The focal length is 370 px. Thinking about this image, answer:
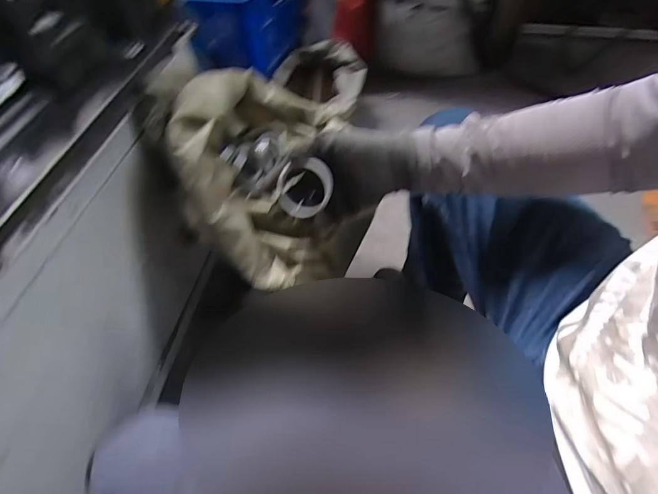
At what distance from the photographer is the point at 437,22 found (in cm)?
132.9

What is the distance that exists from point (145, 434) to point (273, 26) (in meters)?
1.339

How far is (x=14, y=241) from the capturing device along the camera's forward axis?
1.360 ft

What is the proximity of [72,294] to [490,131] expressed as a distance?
0.733m

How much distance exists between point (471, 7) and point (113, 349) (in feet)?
5.022

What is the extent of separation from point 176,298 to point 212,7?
88.7 cm

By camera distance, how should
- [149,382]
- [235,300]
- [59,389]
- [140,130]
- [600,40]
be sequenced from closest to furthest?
[140,130]
[59,389]
[149,382]
[235,300]
[600,40]

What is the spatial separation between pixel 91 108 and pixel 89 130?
0.041 m

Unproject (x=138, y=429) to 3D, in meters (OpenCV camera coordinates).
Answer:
(-0.162, 0.155, 0.314)

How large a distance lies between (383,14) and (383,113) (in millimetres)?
340

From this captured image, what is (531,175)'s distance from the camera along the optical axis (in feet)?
1.282

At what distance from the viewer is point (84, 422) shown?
65.7cm

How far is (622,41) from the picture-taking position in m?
1.305

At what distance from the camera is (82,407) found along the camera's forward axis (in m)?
0.663

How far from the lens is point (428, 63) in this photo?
1.481m

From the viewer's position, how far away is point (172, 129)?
54.7 centimetres

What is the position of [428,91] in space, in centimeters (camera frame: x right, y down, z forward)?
(38.9, -61.0, 144.7)

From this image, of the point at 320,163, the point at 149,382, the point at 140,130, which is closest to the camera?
the point at 320,163

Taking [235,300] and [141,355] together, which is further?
[235,300]

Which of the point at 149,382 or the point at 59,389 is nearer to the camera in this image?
the point at 59,389

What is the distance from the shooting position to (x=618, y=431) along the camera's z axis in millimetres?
235

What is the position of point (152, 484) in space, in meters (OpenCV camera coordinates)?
(-0.129, 0.175, 0.271)

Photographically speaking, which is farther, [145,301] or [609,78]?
[609,78]
